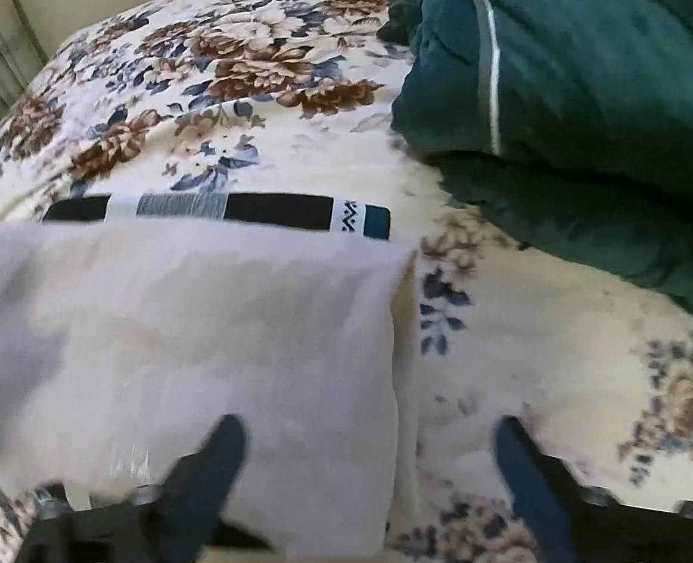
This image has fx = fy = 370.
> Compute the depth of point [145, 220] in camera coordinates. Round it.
19 centimetres
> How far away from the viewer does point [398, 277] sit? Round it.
17 centimetres
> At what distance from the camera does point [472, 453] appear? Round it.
29 centimetres
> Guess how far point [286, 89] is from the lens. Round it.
46 centimetres
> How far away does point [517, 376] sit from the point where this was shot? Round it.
32 centimetres
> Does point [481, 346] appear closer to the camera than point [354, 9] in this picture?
Yes
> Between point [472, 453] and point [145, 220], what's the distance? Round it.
32 centimetres
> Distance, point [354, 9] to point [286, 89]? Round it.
30 centimetres
